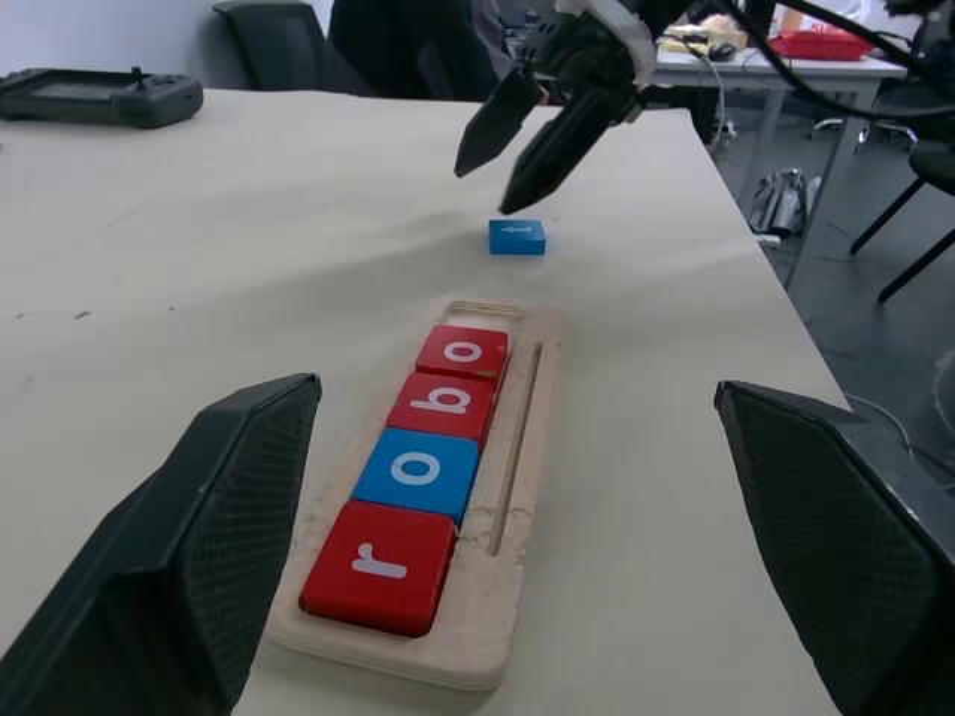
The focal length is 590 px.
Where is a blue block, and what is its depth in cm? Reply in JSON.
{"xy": [415, 470], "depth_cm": 16.5}
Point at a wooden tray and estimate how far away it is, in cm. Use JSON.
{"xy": [463, 655], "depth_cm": 12.6}
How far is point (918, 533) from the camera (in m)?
0.059
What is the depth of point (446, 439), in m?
0.176
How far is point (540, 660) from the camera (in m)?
0.132
